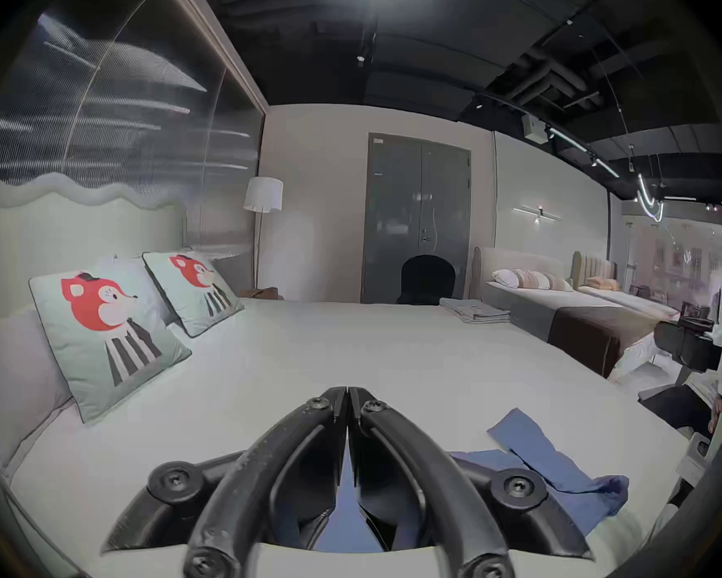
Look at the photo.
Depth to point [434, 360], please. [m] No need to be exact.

Around 0.70m.

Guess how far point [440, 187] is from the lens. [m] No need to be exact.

Around 2.80m.

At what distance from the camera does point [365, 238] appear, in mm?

Around 2850mm.

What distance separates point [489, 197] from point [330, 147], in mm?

Around 2261mm.

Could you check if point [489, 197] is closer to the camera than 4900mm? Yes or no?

Yes.

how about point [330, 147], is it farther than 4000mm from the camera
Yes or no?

No.

